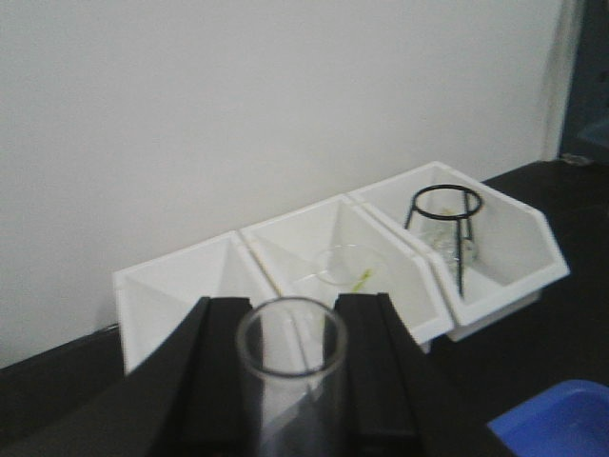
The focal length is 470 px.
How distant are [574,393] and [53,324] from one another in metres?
0.606

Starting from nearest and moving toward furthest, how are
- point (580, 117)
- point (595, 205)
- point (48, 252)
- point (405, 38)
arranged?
point (48, 252), point (405, 38), point (595, 205), point (580, 117)

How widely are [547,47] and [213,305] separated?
84.2cm

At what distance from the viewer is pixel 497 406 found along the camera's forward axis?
471 millimetres

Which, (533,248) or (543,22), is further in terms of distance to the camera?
(543,22)

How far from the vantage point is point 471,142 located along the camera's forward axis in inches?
31.52

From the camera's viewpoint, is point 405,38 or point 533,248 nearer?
point 533,248

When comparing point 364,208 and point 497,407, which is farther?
point 364,208

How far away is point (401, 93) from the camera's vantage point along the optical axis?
698 millimetres

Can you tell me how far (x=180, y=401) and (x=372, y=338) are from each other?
42 millimetres

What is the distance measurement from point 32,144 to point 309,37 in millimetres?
354

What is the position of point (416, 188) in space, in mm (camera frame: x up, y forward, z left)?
(33, 690, -170)

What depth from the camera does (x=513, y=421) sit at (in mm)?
422

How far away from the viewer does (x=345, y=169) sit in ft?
2.341

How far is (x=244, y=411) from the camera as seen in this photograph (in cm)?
8.1

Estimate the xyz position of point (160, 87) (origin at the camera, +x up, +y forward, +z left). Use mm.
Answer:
(146, 552, 166)

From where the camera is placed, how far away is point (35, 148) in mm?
524

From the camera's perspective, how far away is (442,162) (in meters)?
0.792

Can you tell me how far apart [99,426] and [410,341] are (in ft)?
0.197

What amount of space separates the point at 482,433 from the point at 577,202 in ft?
2.643

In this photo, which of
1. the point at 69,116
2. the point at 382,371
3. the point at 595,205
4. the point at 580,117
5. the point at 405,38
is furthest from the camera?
the point at 580,117

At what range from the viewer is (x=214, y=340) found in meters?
0.101

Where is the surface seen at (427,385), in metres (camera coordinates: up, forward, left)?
(-0.031, 0.084, -0.022)
